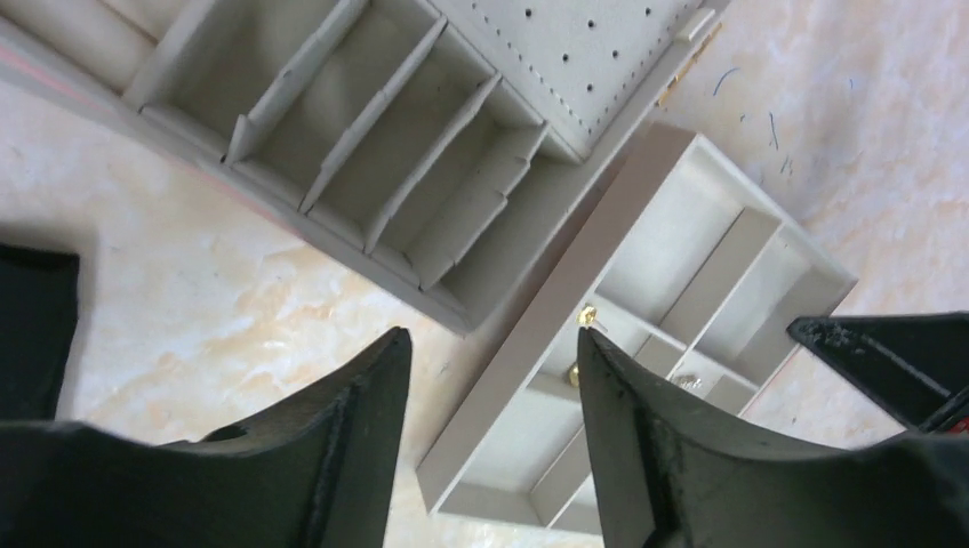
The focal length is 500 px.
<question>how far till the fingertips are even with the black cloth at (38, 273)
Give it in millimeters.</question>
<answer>23</answer>
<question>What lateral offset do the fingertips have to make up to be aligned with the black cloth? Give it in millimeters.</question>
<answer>left by 151</answer>
